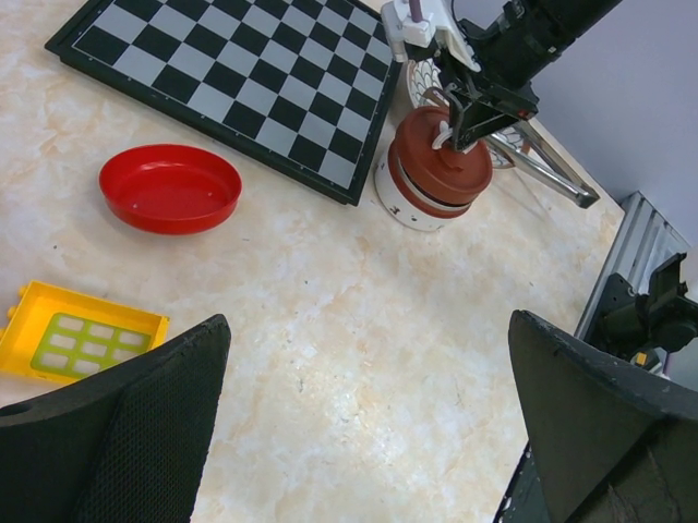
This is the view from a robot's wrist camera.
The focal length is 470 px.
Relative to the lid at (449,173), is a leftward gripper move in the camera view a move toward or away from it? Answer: away from
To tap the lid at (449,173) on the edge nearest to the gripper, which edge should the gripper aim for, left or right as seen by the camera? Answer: left
